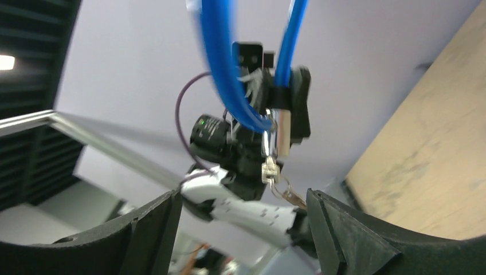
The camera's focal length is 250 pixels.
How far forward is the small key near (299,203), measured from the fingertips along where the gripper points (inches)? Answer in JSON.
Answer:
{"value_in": 7.1}
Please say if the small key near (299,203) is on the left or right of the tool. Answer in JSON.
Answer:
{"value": "right"}
